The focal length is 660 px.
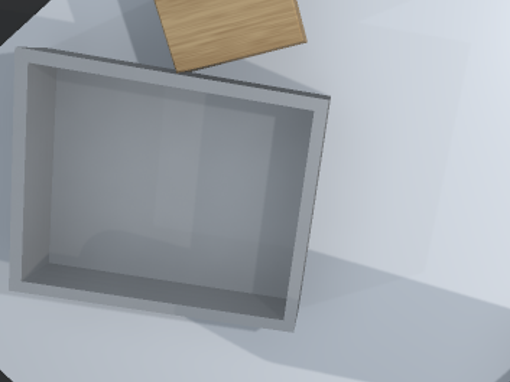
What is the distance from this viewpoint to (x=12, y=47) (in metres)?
0.347

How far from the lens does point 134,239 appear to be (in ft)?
1.163

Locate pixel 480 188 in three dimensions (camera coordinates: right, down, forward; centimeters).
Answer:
(11.5, -0.2, 32.6)

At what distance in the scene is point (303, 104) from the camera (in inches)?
11.77

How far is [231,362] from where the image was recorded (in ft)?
1.195

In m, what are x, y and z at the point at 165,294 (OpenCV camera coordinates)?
(-0.044, 0.052, 0.337)

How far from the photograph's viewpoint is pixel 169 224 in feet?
1.149

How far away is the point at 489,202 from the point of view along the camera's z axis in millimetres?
327

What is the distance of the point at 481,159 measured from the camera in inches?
12.72

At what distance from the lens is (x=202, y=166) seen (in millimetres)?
342

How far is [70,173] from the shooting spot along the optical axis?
1.156 ft
